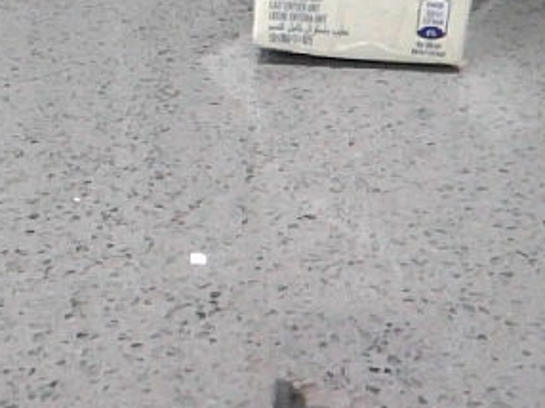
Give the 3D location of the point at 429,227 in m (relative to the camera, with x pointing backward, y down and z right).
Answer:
(-0.241, 0.006, 0.040)

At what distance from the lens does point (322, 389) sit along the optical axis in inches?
7.42

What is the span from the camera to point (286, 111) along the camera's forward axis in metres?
0.300

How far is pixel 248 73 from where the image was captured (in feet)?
1.068

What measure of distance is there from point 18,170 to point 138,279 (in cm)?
6.5

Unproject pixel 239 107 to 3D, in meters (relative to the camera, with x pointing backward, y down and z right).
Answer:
(-0.302, -0.031, -0.011)

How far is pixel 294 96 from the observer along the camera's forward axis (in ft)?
1.015

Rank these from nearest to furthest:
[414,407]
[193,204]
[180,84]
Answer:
[414,407] < [193,204] < [180,84]

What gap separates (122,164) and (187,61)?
0.253 ft

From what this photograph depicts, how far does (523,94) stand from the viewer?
0.312m

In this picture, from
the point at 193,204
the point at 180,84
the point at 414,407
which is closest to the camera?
the point at 414,407

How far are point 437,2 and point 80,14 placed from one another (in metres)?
0.143

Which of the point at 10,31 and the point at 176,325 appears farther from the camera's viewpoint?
the point at 10,31

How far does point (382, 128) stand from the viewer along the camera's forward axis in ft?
0.950

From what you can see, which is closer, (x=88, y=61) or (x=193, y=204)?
(x=193, y=204)

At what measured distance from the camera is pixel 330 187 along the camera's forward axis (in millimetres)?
258

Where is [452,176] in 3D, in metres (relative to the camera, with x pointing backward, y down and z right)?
(-0.264, -0.008, 0.050)

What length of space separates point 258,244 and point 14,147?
0.088 m

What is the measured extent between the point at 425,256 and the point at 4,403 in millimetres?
105

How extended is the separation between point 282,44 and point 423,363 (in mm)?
162

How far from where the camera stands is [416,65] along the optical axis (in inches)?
13.04

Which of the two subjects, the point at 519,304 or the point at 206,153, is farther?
the point at 206,153

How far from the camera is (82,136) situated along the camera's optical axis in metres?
0.283
